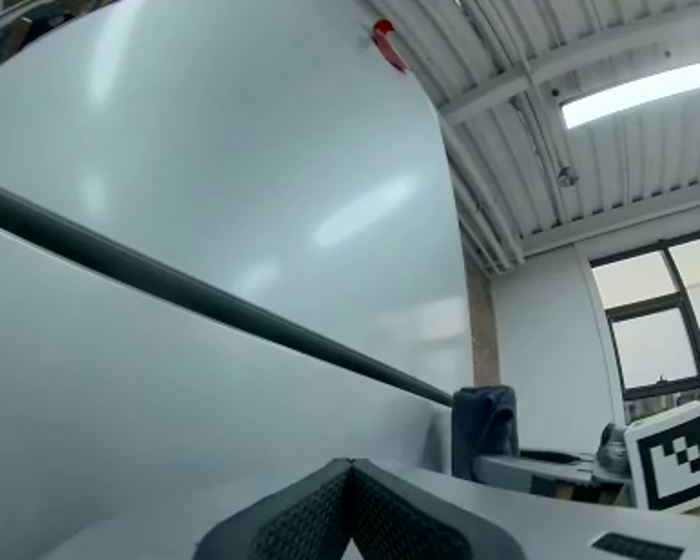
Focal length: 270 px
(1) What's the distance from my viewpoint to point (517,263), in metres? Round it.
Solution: roughly 2.82 metres
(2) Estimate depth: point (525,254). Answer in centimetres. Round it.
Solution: roughly 291 centimetres
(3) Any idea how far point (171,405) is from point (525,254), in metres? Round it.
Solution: roughly 3.53 metres
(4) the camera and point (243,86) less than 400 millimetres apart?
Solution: yes
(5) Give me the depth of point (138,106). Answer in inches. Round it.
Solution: roughly 4 inches
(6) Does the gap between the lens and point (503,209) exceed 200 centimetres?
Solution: yes
